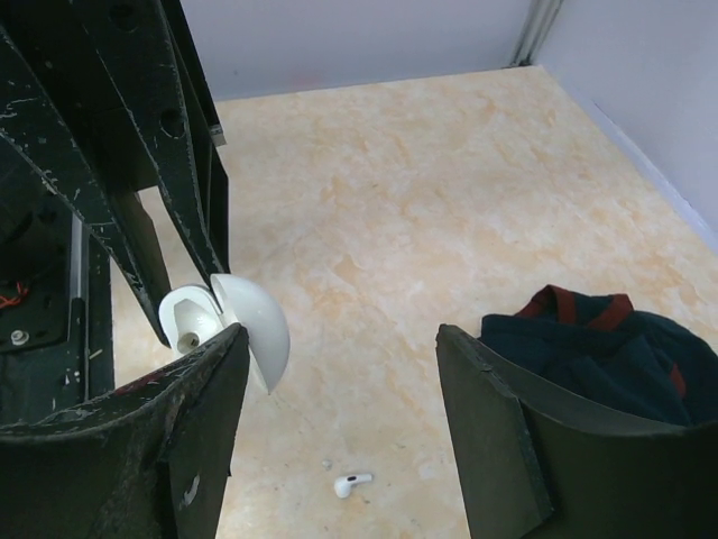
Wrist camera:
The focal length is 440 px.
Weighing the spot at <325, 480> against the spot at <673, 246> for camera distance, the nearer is the spot at <325, 480>.
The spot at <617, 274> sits 517 millimetres from the camera.
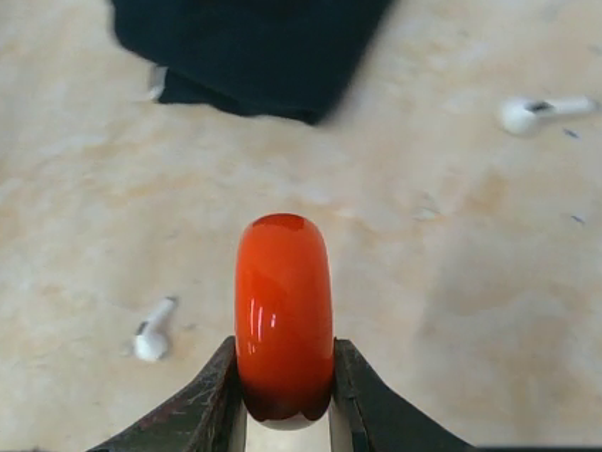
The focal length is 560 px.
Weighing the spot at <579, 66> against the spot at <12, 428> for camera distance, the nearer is the spot at <579, 66>.
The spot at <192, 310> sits 280 millimetres from the camera.
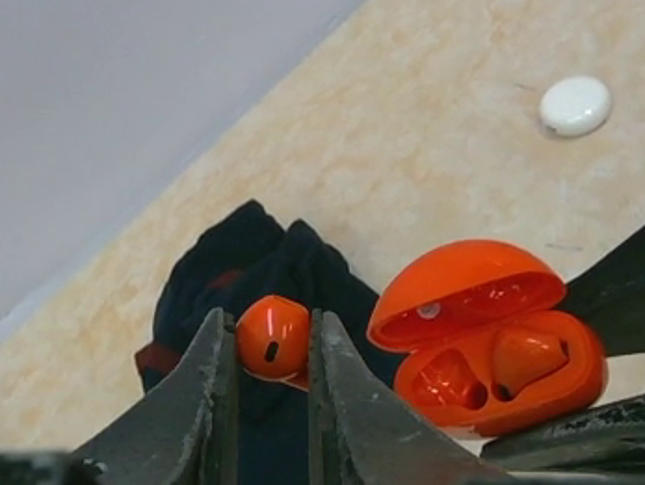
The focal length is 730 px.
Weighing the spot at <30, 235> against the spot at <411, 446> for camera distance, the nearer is the spot at <411, 446>.
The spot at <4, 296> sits 725 millimetres from the camera.
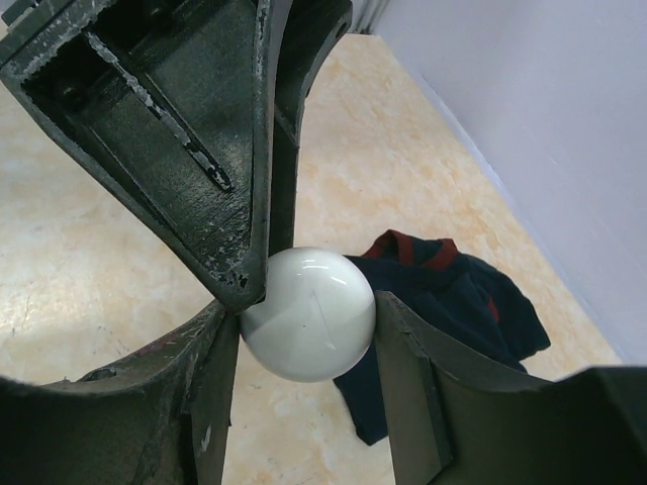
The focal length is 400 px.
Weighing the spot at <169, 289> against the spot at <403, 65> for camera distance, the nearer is the spot at <169, 289>.
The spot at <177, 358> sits 85 millimetres from the camera.
